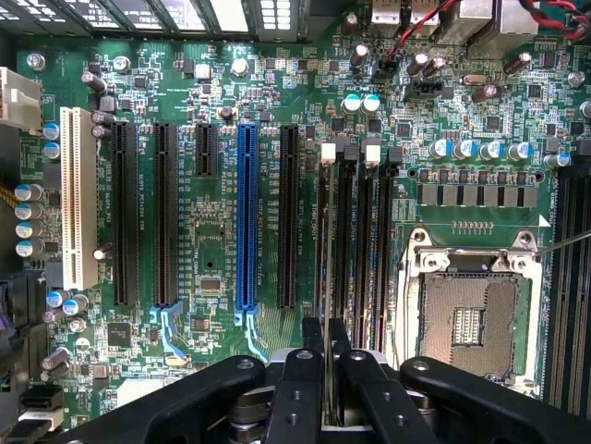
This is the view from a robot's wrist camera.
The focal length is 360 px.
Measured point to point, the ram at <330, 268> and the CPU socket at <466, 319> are 3.1 inches apart.
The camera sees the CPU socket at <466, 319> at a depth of 7.5 inches.
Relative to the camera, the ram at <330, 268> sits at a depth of 7.2 inches.
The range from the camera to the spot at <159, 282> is 7.0 inches.
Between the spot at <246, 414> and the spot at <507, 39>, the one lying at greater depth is the spot at <507, 39>.
